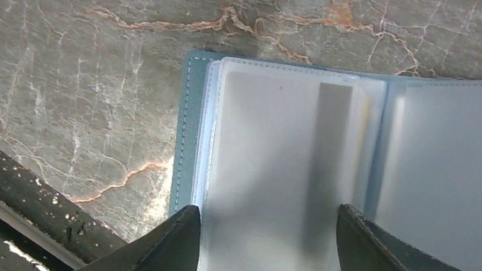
lateral offset of the card holder seen at (x=285, y=260) from the gripper fingers? Reply in plain English.
Answer:
0.7 centimetres to the right to line up with the card holder seen at (x=285, y=260).
